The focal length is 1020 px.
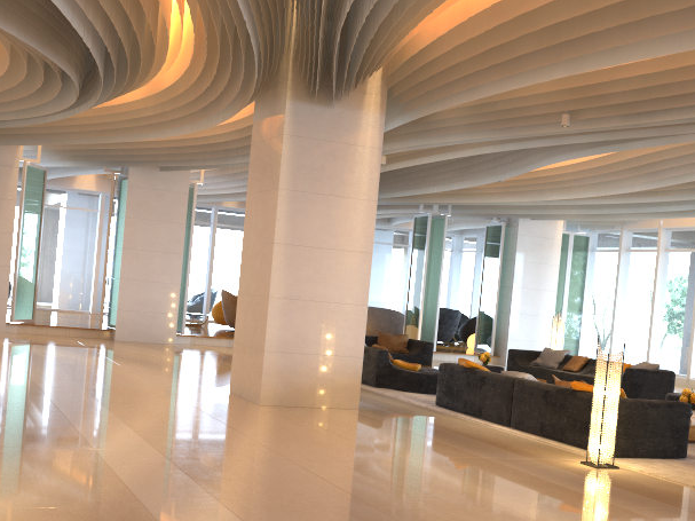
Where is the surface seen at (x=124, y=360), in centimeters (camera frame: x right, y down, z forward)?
(-355, 159, 1610)

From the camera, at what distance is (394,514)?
638cm

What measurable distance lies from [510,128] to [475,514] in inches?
276

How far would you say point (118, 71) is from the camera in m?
13.3

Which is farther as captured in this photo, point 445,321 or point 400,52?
point 445,321

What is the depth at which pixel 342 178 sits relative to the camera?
1200 cm

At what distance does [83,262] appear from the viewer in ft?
91.0

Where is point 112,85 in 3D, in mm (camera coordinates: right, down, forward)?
(-2845, -2117, 12450)

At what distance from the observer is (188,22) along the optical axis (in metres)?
12.7

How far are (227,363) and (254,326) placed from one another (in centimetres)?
538

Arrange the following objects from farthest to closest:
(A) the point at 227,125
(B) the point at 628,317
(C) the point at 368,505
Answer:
(B) the point at 628,317 > (A) the point at 227,125 > (C) the point at 368,505

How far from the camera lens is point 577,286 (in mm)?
25347

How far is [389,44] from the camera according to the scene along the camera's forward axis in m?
10.1

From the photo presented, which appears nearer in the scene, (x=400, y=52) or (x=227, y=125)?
(x=400, y=52)

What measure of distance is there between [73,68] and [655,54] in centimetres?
637

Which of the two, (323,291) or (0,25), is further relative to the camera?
(323,291)

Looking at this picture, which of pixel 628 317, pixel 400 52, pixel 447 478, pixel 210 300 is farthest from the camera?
pixel 210 300

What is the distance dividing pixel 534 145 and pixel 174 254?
383 inches

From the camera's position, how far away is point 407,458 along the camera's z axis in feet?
28.5

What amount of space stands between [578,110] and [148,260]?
11.4m

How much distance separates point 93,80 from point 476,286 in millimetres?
19281

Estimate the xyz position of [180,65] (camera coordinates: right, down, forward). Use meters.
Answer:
(-2.13, -2.47, 13.08)

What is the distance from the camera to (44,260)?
89.7 feet
